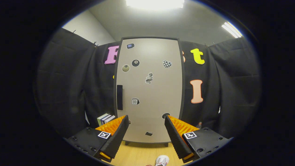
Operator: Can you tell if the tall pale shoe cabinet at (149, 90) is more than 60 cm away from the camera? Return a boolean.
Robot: False
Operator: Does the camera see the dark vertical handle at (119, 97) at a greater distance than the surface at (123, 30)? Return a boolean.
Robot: False
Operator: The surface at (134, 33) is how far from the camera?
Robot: Maybe 174.1 cm.
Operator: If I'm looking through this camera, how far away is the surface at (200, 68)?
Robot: It's roughly 80.2 cm from the lens.
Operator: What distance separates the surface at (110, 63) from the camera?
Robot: 84.8 cm or so.
